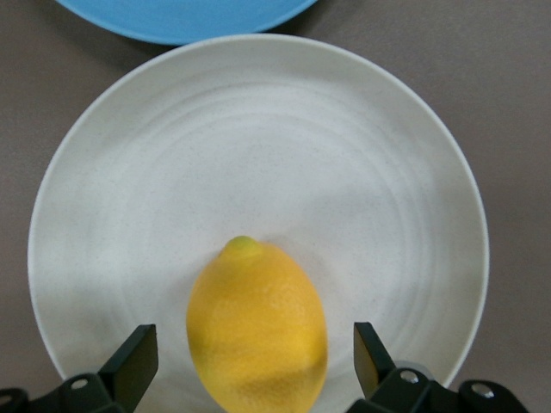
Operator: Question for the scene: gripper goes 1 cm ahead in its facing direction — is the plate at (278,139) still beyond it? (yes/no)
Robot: yes
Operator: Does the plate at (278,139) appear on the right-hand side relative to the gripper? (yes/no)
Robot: yes
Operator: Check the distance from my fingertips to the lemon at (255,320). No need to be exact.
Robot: 0.02 m
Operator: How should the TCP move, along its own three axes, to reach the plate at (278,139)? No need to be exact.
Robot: right 0.01 m, up 0.09 m, forward 0.03 m
